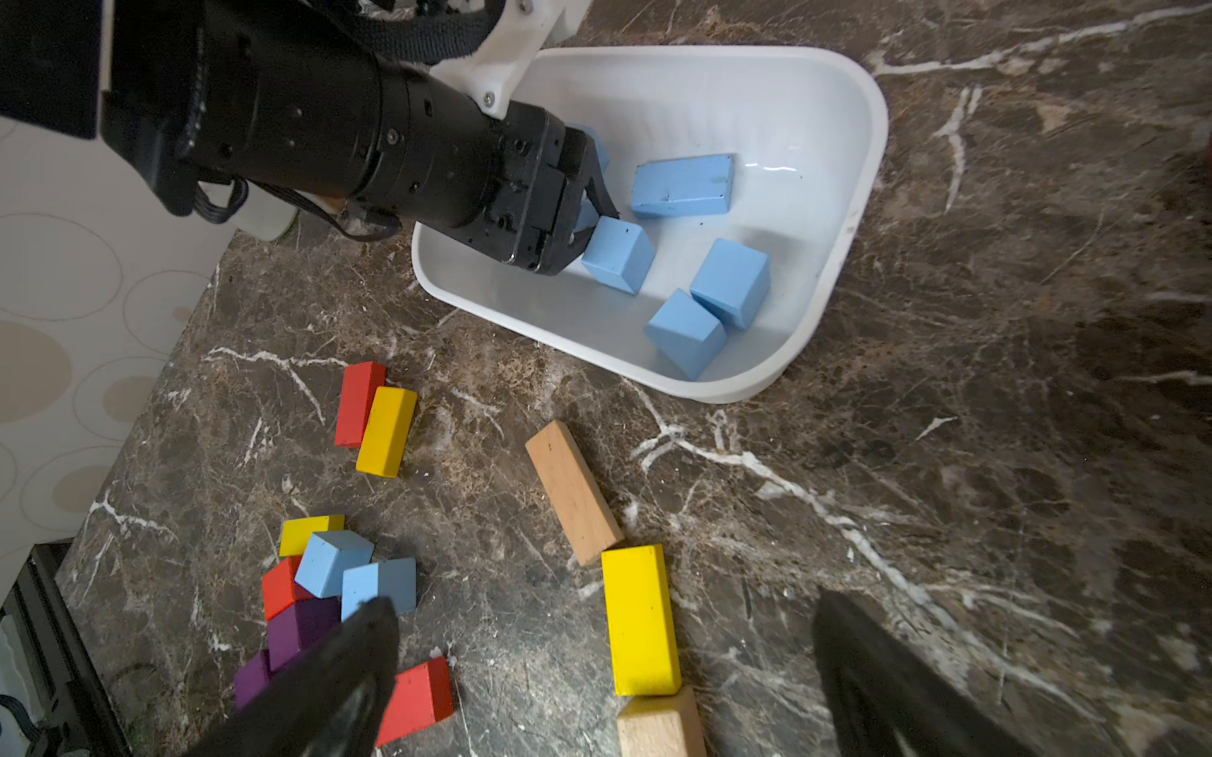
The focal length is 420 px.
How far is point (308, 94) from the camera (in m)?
0.131
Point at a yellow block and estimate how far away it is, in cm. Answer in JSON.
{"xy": [646, 668], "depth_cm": 20.0}
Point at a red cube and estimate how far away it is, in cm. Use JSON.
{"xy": [423, 705], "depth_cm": 23.9}
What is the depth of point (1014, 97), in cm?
21.7
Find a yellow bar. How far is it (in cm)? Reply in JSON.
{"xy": [297, 529], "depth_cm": 31.7}
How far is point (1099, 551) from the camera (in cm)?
16.3
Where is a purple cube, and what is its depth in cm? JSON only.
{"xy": [308, 619], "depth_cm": 27.9}
